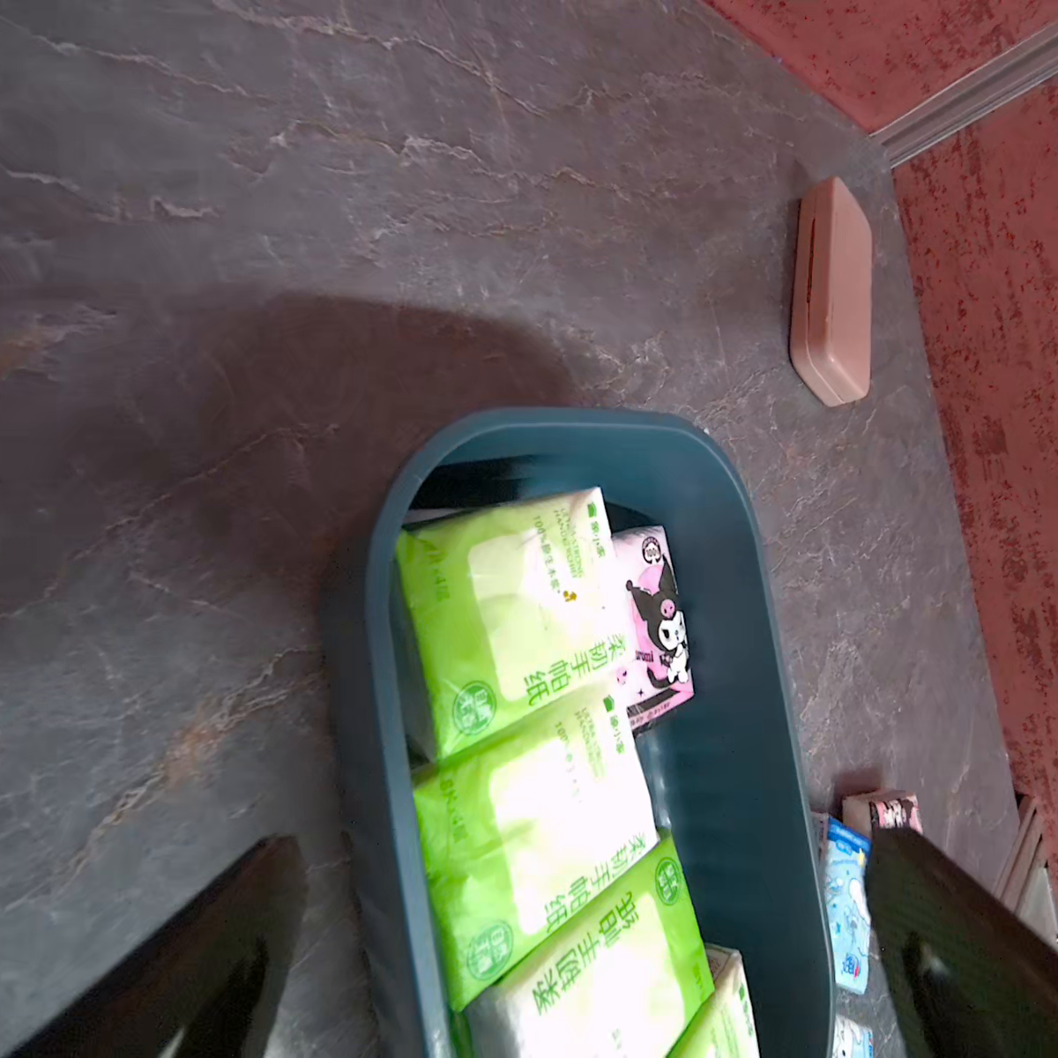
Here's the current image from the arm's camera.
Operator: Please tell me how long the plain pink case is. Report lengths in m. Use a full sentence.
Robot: The actual length of the plain pink case is close to 0.166 m.
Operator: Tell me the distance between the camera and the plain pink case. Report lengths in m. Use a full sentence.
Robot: From where the picture was taken, the plain pink case is about 0.438 m away.
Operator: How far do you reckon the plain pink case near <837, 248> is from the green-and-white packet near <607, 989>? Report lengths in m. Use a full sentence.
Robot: The distance from the plain pink case near <837, 248> to the green-and-white packet near <607, 989> is 0.451 m.
